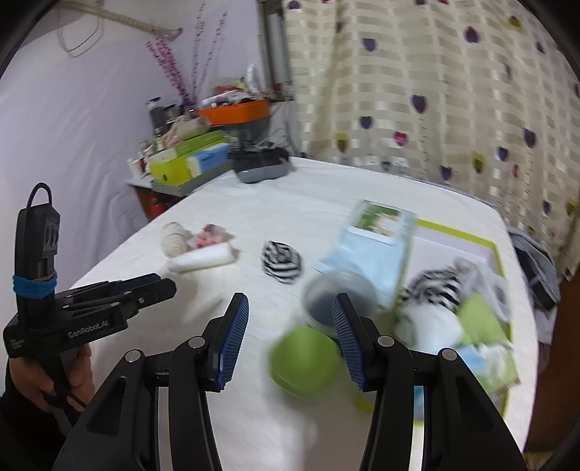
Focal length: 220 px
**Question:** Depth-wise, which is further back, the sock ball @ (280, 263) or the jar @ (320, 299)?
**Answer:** the sock ball

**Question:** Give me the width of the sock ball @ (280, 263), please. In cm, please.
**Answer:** around 6.4 cm

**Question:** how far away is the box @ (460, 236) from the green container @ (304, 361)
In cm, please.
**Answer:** around 30.6 cm

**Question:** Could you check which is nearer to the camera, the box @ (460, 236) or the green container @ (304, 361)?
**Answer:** the green container

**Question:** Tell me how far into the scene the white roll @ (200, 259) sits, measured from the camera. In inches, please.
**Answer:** around 12.0 in

